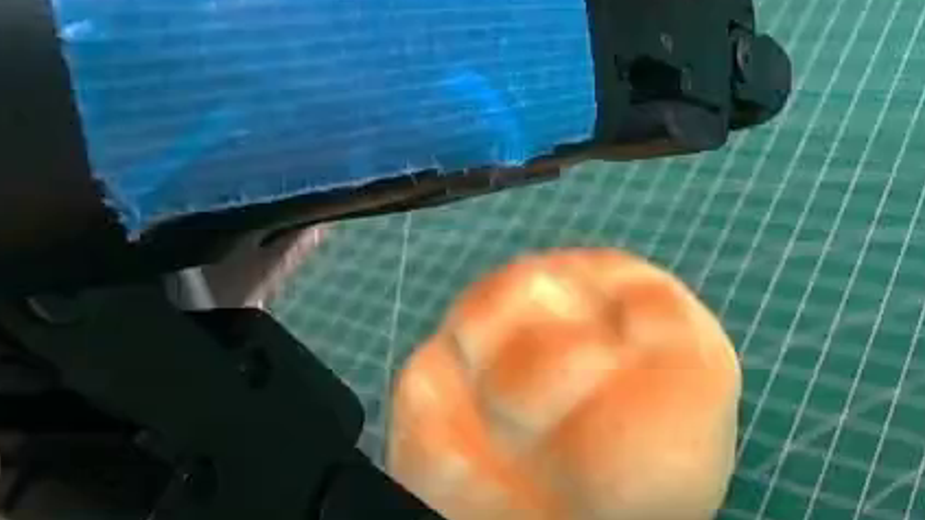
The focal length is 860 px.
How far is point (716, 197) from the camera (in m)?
0.255
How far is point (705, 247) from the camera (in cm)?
24.3
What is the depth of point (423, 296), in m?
0.261
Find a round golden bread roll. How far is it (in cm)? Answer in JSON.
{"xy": [563, 414], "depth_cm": 16.6}
